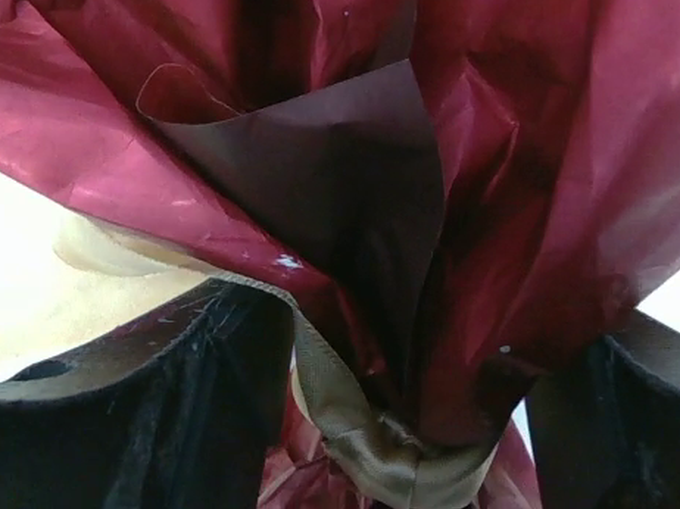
In top-left-origin pixel coordinates, is the y of the cone-shaped maroon bouquet at pixel (305,25) minus the y of the tan ribbon at pixel (409,474) positive or negative? negative
With the origin at the cone-shaped maroon bouquet at pixel (305,25) and x increasing to the left in the image, is the tan ribbon at pixel (409,474)'s x coordinate positive or negative? negative
Coming at the tan ribbon at pixel (409,474) from the side opposite the cone-shaped maroon bouquet at pixel (305,25): is that the left or right in the camera image? right
